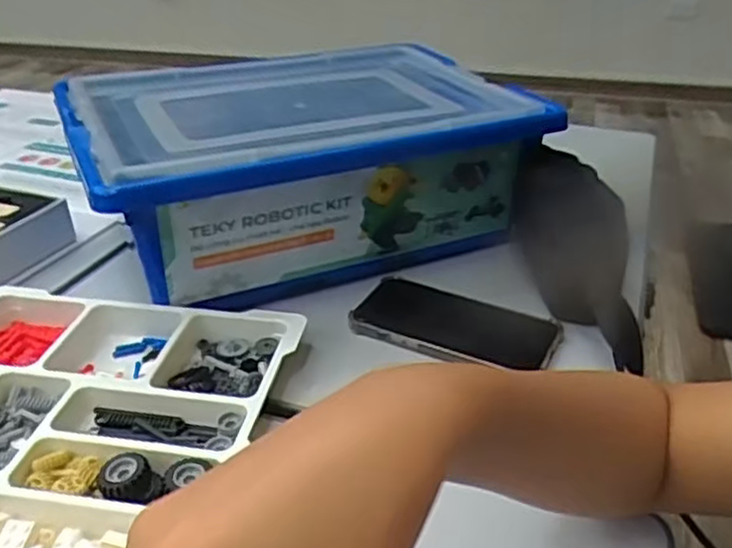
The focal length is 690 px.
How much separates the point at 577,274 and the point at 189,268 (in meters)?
0.403

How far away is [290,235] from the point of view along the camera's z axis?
0.571m

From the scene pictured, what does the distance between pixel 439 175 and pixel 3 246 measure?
0.394 m

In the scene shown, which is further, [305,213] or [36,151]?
[36,151]

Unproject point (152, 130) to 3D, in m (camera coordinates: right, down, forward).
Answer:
(-0.183, -0.123, 0.596)

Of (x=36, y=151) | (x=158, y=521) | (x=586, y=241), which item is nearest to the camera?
(x=158, y=521)

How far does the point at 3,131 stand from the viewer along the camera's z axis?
962 mm

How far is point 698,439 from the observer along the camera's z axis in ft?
1.181

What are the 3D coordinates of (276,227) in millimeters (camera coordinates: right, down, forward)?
(-72, -37, 561)

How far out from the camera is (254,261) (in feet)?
1.856

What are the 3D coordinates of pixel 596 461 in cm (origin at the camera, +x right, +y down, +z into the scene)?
(11.0, 9.0, 33.0)

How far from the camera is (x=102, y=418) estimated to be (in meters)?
0.470

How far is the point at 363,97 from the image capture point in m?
0.690

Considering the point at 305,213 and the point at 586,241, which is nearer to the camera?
the point at 305,213

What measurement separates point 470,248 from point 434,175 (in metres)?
0.098

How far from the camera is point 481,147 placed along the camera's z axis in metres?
0.592

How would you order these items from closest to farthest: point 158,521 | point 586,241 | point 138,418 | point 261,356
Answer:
point 158,521 → point 138,418 → point 261,356 → point 586,241

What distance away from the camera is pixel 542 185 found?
0.639 meters

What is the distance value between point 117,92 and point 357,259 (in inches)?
11.05

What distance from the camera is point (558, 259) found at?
702mm

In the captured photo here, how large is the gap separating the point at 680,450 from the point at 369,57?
0.538 meters

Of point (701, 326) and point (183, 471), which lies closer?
point (183, 471)

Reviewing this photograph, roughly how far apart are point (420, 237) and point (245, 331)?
0.624 feet
